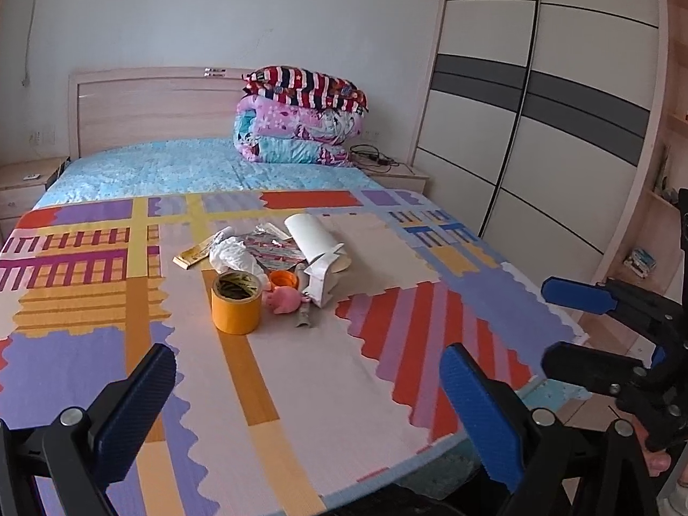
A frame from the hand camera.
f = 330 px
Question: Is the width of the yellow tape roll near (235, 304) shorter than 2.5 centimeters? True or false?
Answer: False.

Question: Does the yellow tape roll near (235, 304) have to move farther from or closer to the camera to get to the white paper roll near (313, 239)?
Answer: farther

